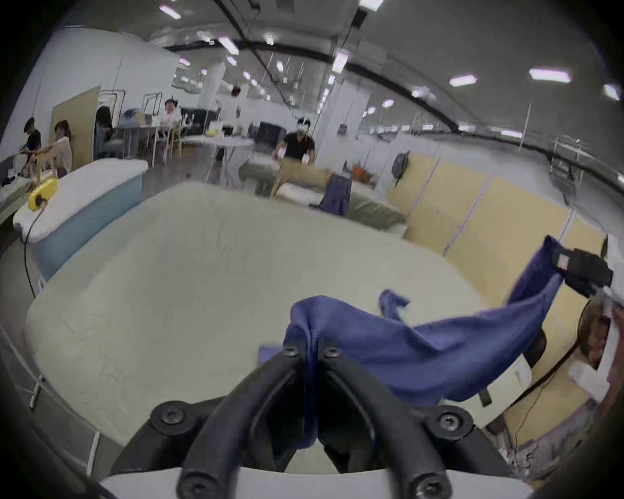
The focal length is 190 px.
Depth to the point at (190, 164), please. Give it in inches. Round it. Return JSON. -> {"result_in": 122}
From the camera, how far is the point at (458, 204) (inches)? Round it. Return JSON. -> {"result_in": 68}
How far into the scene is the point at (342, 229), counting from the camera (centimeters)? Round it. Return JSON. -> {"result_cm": 104}
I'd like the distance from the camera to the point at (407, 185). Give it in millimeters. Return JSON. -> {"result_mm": 2822}
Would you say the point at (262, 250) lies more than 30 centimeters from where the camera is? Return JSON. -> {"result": true}
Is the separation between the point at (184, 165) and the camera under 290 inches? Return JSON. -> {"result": true}
